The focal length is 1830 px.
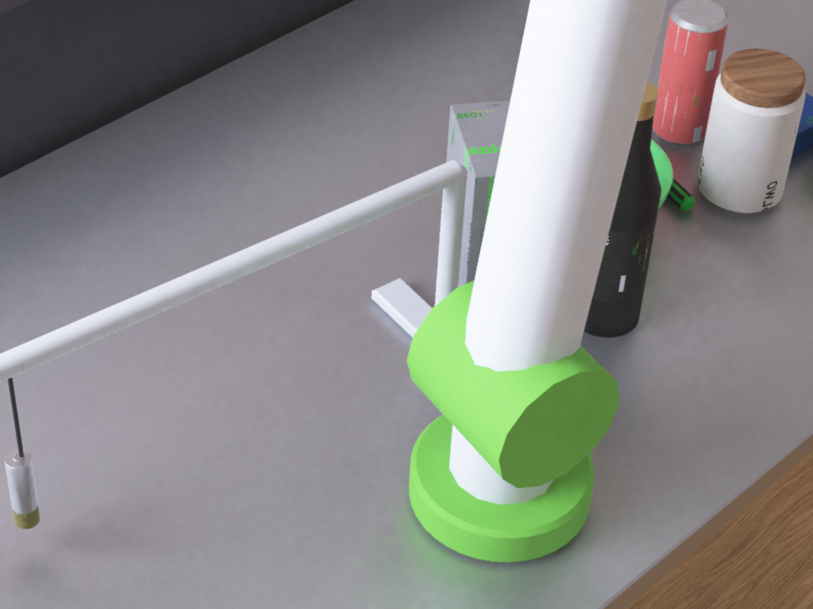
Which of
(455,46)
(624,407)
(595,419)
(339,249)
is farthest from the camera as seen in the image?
(455,46)

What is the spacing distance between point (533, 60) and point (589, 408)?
0.28 meters

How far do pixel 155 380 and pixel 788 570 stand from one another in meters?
1.29

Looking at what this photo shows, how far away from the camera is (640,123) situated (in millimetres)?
1394

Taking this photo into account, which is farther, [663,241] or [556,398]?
[663,241]

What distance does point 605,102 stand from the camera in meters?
1.11

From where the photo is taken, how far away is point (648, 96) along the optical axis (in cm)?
138.6

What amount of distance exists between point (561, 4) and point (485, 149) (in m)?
0.37

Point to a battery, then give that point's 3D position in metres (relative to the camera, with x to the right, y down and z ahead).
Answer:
(22,489), at (-0.269, 0.129, 1.279)

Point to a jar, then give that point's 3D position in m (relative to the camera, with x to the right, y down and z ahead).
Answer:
[751,130], at (0.299, -0.151, 1.585)

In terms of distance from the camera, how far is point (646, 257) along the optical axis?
1481 mm

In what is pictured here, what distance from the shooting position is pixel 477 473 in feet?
4.35

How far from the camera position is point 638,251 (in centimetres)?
146.6

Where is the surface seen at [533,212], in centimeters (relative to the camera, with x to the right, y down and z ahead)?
(8.1, -5.9, 116.9)

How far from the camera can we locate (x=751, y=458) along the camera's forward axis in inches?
56.32

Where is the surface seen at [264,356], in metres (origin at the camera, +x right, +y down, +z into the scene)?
(-0.116, 0.043, 1.492)

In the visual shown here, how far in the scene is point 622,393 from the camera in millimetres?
1477

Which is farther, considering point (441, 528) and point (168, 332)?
point (168, 332)

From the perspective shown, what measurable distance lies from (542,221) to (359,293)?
404 mm
